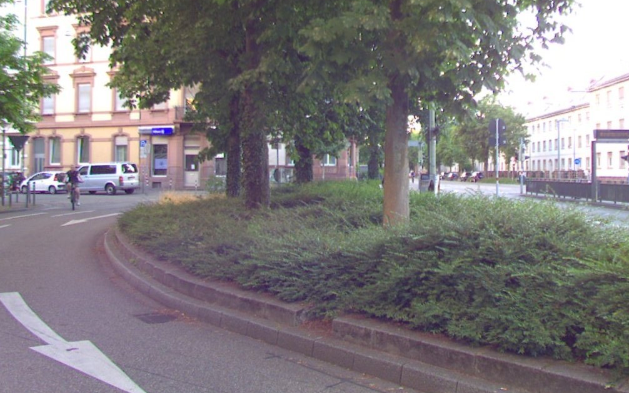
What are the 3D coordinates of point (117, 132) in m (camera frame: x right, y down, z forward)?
(-13.87, -4.43, 45.02)

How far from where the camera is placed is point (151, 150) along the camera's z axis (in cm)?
4395

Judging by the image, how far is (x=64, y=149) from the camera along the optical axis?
154 feet

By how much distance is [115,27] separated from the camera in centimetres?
1607

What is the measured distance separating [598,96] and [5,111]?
56839 mm

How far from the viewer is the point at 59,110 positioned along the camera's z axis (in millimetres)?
47065

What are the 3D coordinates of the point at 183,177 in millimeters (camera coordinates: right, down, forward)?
(-8857, -1335, 43264)

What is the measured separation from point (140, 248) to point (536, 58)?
22.6 ft

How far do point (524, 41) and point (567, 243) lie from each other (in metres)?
3.73

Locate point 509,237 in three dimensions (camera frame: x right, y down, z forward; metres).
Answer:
(1.66, 0.34, 5.25)

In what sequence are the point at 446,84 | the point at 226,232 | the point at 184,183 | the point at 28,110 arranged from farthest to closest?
the point at 184,183
the point at 28,110
the point at 226,232
the point at 446,84

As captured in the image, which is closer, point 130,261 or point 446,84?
point 446,84

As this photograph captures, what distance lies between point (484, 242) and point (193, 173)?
46.6 meters

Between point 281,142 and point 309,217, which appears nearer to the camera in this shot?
point 281,142

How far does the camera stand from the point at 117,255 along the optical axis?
444 inches

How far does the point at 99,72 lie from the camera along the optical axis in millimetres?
45525

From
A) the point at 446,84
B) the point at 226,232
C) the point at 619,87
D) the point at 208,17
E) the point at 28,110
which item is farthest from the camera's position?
the point at 619,87

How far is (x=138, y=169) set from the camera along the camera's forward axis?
145 ft

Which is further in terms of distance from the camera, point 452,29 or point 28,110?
point 28,110

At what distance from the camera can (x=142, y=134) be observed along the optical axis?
135 ft

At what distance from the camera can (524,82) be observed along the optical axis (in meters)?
8.39

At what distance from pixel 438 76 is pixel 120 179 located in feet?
113

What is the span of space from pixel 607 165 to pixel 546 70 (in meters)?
59.5
